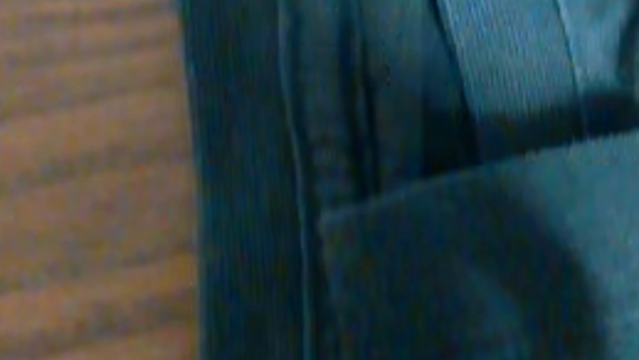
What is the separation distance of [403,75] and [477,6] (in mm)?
15

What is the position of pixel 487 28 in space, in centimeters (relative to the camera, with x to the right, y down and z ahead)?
(2.4, -2.2, 11.3)

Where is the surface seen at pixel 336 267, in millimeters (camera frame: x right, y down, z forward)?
(3, 11, 108)

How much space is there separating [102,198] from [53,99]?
15mm

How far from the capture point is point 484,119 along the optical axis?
0.113m

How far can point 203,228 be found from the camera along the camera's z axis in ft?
0.370

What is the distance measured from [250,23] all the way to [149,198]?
28 millimetres

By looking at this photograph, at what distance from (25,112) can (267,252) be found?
1.52 inches

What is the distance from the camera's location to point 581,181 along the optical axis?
4.20 inches

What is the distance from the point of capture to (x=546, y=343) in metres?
0.104

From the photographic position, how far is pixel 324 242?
0.108m

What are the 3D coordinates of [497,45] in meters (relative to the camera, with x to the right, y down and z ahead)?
(0.026, -0.019, 0.113)

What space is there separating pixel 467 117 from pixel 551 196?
0.66 inches

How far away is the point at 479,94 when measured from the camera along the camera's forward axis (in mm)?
113

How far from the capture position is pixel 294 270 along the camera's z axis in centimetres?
11.0

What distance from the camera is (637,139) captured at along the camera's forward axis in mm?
107

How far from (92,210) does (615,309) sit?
0.072 meters

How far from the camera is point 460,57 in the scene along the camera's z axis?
0.112 m
